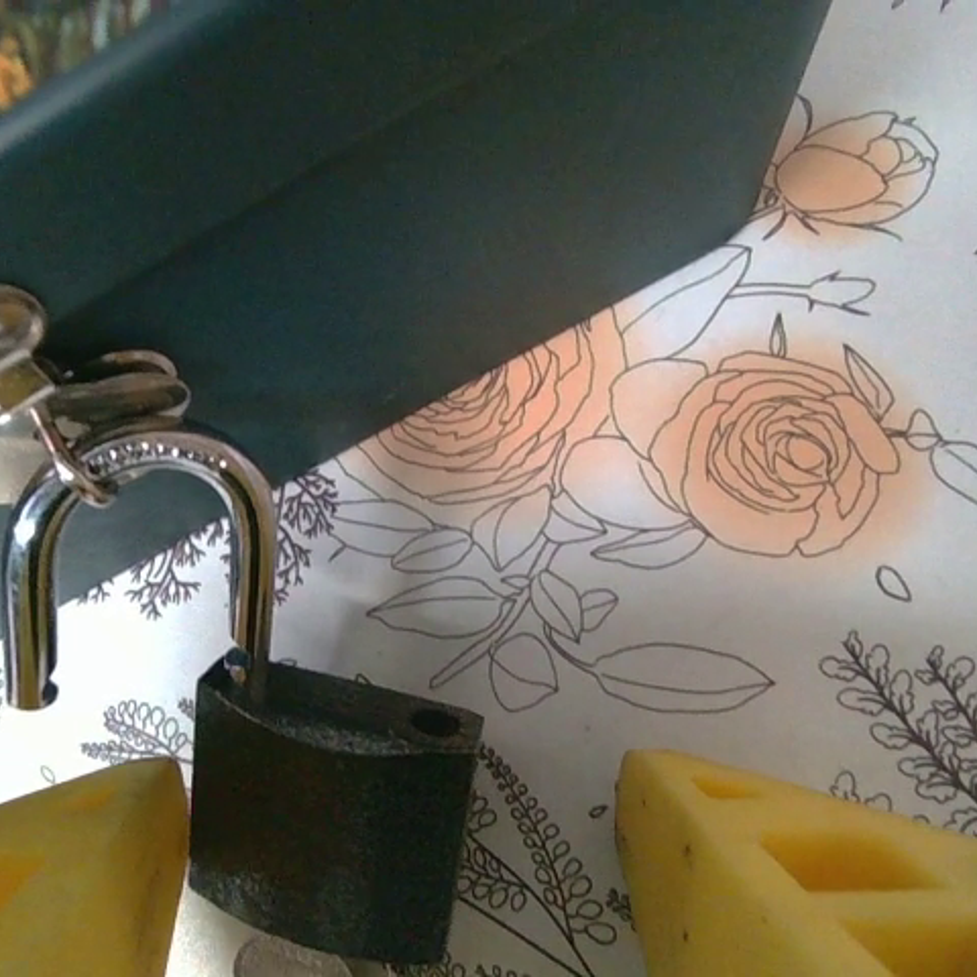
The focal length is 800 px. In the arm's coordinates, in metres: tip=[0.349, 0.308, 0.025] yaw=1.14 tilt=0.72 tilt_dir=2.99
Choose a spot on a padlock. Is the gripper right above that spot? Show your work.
Padlock: at (334, 815)
Where the gripper would land: (402, 790)
Gap right in the picture ≈ -0.003 m
Gap up in the picture ≈ 0.000 m
Picture right, in the arm's axes = (cos(yaw), sin(yaw)) = (cos(1.14), sin(1.14)) = (0.418, 0.909)
Picture up, in the arm's axes = (-sin(yaw), cos(yaw)) = (-0.909, 0.418)
Move = gap right × picture right + gap up × picture up = -0.003 × (0.418, 0.909) + 0.000 × (-0.909, 0.418) = (-0.001, -0.003) m
Goal = tip + move = (0.349, 0.308) + (-0.001, -0.003) = (0.348, 0.305) m
Length of the move = √((-0.001)² + (-0.003)²) = 0.003 m
Lined up (within 0.02 m)? 0.003 < 0.02, so yes
